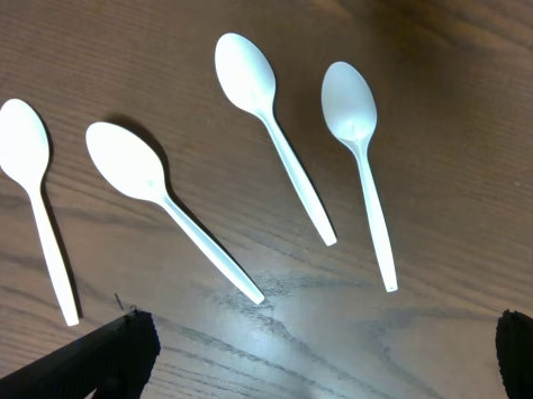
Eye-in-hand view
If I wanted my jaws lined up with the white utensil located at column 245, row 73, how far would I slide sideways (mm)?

left 54 mm

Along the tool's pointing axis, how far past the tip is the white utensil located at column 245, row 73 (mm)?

around 201 mm

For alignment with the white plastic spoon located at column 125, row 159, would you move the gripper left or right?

left

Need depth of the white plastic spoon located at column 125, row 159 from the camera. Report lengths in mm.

around 257 mm

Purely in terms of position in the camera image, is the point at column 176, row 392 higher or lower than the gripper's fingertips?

lower

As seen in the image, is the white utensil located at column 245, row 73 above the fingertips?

yes

